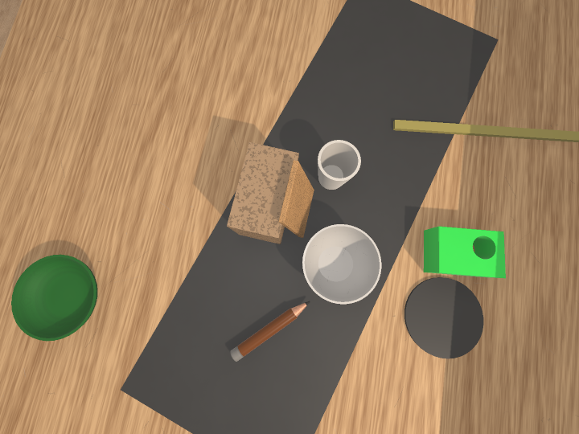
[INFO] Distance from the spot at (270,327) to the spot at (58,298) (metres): 0.262m
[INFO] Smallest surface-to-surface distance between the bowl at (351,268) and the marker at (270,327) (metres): 0.022m
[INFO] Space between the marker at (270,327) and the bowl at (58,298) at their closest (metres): 0.165m
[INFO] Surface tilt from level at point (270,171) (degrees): 0 deg
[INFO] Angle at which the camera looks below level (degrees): 80 deg
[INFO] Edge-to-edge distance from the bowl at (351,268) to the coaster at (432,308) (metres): 0.062m
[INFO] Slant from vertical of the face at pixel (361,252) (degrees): 34 deg
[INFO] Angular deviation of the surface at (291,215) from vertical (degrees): 15 deg
